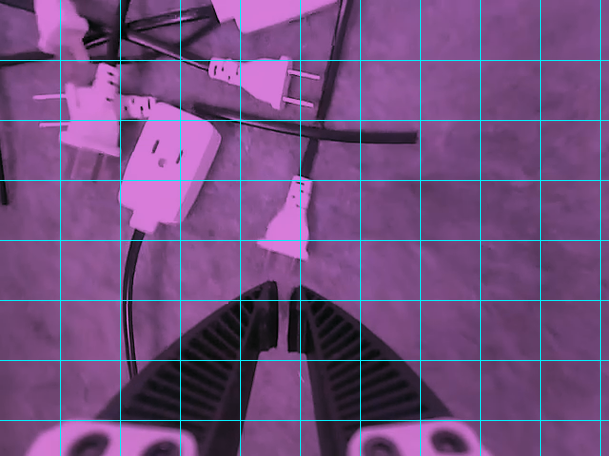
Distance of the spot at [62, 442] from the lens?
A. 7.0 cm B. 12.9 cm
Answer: A
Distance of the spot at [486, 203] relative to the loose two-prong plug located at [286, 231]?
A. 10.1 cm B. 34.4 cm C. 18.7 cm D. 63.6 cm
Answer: A
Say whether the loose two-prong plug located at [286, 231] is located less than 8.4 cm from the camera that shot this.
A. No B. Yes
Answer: A
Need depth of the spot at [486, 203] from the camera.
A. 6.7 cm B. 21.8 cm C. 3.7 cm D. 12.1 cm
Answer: B
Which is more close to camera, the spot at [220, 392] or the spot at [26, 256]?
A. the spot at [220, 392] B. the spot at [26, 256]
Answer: A
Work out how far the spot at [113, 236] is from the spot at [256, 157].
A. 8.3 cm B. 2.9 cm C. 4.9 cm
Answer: A
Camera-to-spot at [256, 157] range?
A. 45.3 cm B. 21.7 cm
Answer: B
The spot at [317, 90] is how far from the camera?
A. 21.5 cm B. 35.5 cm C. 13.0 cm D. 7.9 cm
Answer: A
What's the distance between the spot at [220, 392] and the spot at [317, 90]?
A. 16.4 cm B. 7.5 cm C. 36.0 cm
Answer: A
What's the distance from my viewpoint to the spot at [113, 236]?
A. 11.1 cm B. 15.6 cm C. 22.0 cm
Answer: C
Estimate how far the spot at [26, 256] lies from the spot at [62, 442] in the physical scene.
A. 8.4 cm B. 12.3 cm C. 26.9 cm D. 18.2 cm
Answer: D
